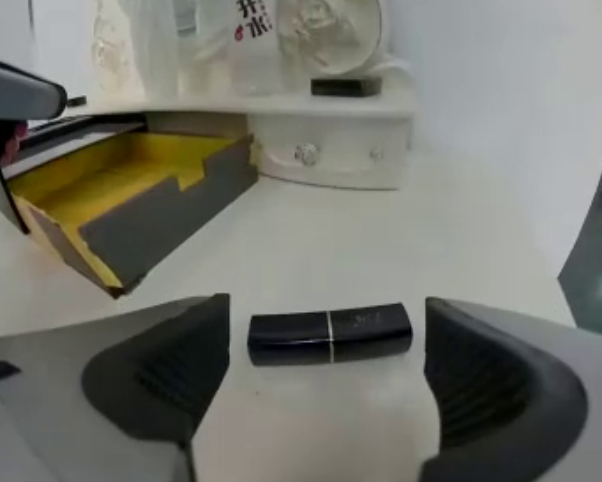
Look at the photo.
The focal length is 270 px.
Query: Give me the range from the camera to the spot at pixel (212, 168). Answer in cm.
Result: 22.6 cm.
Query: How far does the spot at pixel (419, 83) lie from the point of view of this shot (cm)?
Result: 27.5 cm.
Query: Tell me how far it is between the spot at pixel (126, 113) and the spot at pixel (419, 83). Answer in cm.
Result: 42.0 cm.
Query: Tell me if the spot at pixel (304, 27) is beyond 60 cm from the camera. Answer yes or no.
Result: No.
